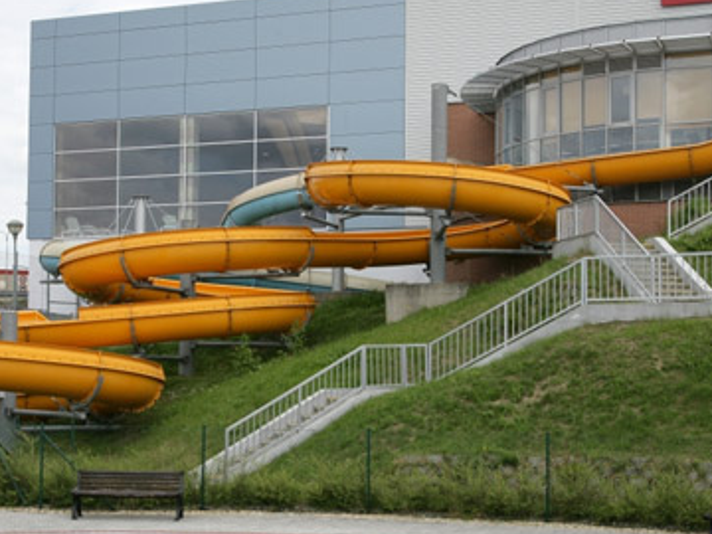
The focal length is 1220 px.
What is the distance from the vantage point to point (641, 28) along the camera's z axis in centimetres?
3473

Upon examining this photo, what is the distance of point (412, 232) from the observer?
111 feet

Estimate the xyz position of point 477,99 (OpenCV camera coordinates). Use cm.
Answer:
(406, -559, 4104)

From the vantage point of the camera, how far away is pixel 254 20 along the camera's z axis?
46.7 meters

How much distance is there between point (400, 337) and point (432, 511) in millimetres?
8238

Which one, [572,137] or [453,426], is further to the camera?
[572,137]

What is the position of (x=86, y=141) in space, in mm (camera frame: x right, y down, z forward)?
(-10925, -5087, 48895)

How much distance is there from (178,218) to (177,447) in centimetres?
2408

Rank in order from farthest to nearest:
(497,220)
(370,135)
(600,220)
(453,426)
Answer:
(370,135) > (497,220) > (600,220) > (453,426)

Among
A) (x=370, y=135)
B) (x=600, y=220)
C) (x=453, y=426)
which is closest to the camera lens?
(x=453, y=426)

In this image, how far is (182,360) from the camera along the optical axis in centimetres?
3219

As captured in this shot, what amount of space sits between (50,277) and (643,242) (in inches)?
1010

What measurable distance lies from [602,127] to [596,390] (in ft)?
53.4

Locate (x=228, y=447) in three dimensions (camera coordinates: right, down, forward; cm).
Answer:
(-237, 336, 2249)

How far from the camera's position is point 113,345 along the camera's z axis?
3022 cm

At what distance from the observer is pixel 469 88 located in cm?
3986

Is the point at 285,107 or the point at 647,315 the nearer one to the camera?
the point at 647,315

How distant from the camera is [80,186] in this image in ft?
160

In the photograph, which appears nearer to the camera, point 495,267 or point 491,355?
point 491,355

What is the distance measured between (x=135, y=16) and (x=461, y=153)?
15230 millimetres

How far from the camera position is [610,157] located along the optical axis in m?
33.9

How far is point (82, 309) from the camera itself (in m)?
30.1

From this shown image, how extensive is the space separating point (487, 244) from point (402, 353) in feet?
31.9
